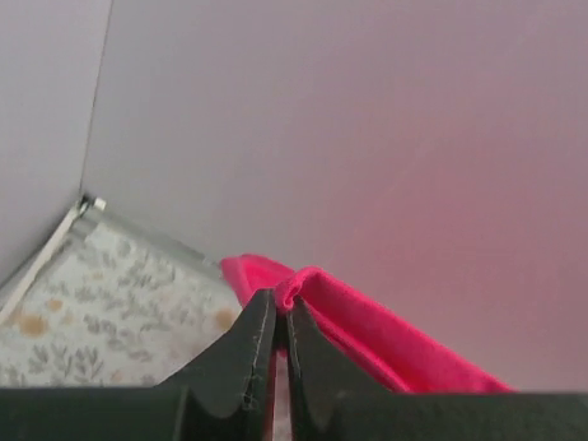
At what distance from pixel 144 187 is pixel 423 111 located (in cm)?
40.8

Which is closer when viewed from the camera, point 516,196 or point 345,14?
point 345,14

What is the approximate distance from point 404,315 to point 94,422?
72.7 centimetres

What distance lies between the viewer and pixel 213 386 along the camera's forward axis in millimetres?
77

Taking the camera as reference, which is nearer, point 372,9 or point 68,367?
point 372,9

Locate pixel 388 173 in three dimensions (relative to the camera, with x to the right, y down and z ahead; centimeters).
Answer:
(11.1, -5.4, 59.4)

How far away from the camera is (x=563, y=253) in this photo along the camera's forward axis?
1.916ft

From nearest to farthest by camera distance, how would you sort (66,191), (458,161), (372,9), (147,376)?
(372,9), (458,161), (147,376), (66,191)

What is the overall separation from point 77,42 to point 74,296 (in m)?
0.320

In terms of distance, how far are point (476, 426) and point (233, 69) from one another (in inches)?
22.54

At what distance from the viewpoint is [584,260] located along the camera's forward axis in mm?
581

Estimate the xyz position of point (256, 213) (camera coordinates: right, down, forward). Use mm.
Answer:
(-52, -9, 694)

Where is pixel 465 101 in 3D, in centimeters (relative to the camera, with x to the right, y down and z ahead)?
(17.4, -12.1, 51.7)

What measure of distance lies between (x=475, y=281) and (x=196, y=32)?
1.490 feet

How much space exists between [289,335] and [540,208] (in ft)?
1.750

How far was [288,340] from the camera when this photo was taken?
0.105 metres

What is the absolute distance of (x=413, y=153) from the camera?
0.568 meters

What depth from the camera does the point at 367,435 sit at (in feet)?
0.101

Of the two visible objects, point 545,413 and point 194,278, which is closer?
point 545,413

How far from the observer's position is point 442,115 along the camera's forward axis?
1.748 ft

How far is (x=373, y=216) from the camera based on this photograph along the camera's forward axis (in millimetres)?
637

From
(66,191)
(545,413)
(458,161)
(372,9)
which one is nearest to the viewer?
(545,413)

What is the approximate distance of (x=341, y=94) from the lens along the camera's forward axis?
552 millimetres
